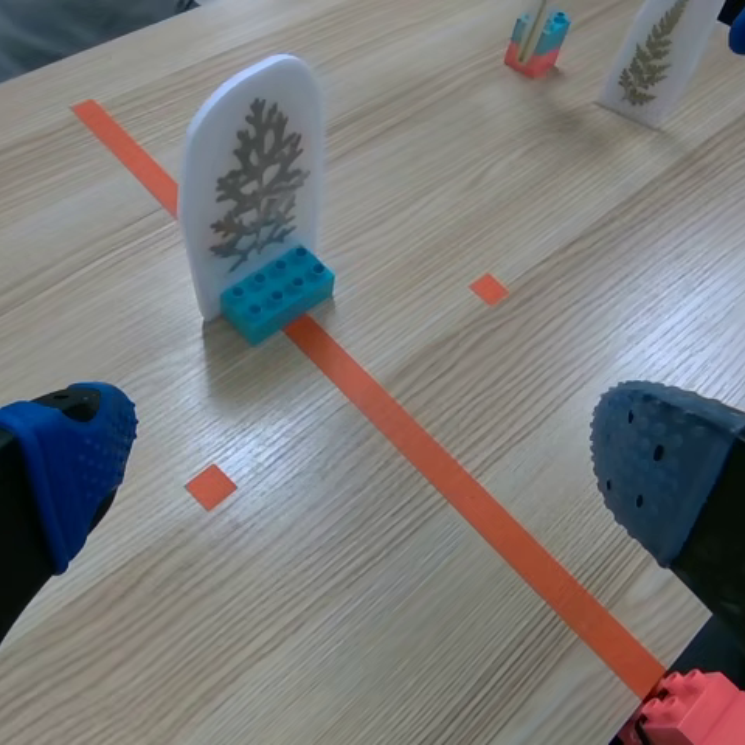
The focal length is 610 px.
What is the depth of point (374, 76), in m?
0.511
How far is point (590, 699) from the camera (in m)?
0.273
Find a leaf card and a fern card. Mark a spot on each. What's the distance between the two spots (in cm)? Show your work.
Leaf card: at (256, 187), depth ≈ 31.3 cm
Fern card: at (654, 55), depth ≈ 45.1 cm
Offset in the image plane ≈ 31.8 cm
Depth offset = 45.1 - 31.3 = 13.8 cm
Total distance = √(offset in the image plane² + depth offset²) = √(31.8² + 13.8²) = 34.7 cm
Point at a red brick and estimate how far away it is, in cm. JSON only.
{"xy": [706, 717], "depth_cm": 25.3}
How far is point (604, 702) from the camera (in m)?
0.272
